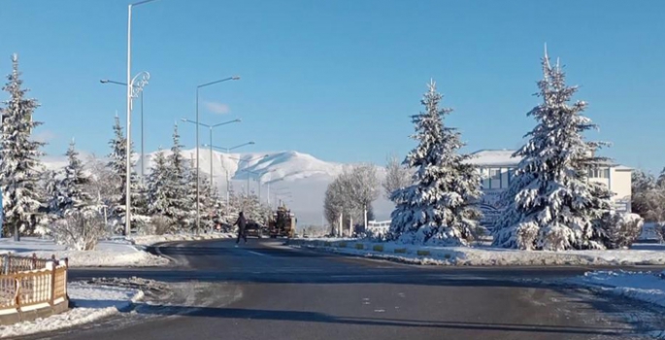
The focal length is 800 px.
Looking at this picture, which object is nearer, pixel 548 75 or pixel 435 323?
pixel 435 323

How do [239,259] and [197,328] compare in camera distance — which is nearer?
[197,328]

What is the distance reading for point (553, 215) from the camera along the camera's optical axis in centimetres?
3862

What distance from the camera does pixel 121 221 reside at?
72.6m

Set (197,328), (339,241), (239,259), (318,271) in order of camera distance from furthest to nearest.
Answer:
(339,241), (239,259), (318,271), (197,328)

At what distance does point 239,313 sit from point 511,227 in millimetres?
26199

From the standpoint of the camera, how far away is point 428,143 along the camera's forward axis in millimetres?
45531

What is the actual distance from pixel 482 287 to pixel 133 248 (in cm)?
2011

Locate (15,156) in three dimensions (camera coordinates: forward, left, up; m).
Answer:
(53.81, 21.27, 0.88)

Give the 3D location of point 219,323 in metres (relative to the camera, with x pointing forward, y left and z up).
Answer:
(14.18, 1.99, -2.70)

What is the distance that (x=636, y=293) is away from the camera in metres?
18.4

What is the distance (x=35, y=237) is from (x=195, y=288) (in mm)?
44638

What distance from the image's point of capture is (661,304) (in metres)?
16.7

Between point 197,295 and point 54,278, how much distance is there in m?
4.46

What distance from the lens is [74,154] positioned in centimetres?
6378

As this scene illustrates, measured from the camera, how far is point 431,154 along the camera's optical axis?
4516 centimetres

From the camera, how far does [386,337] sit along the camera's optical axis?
40.8 feet

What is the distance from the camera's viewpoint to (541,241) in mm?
37781

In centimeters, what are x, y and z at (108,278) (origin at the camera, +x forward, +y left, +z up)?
(2300, 642, -310)

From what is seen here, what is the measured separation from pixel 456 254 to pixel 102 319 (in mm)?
20455

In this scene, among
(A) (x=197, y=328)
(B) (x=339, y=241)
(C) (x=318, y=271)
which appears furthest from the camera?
(B) (x=339, y=241)

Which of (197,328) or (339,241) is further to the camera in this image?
(339,241)

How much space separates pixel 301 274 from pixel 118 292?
788 cm
